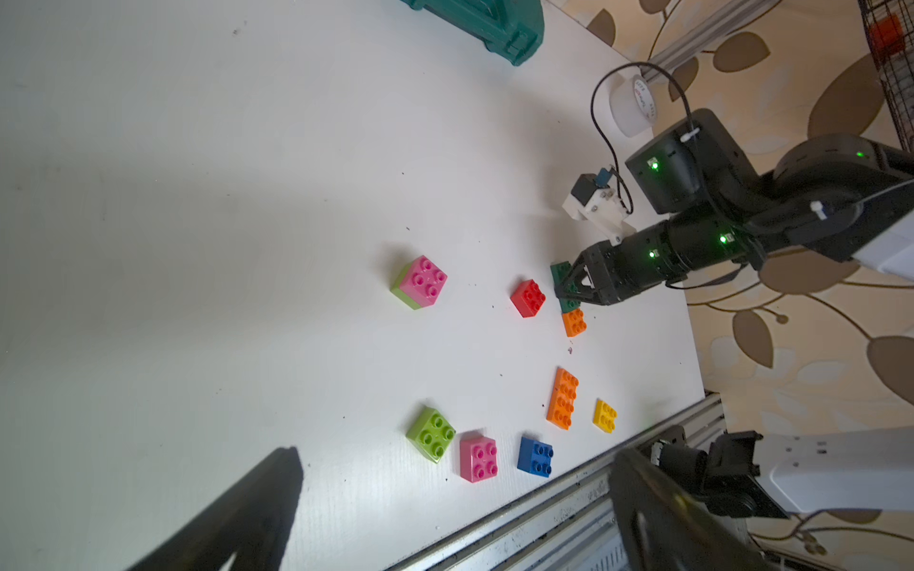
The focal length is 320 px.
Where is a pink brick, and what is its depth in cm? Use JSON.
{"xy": [477, 448], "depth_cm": 30.6}
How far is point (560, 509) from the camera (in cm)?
37.4
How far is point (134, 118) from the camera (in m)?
0.22
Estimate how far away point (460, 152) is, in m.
0.38
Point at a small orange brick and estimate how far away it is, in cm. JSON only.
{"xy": [566, 383], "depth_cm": 40.5}
